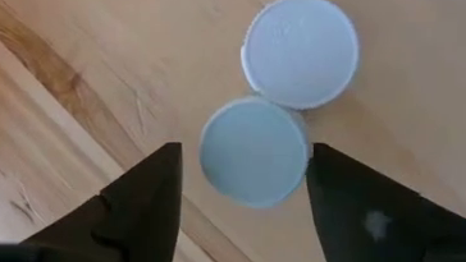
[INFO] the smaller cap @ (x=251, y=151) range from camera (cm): 9.9
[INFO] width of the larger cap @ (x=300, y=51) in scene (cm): 2.6
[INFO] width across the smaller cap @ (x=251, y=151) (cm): 2.6
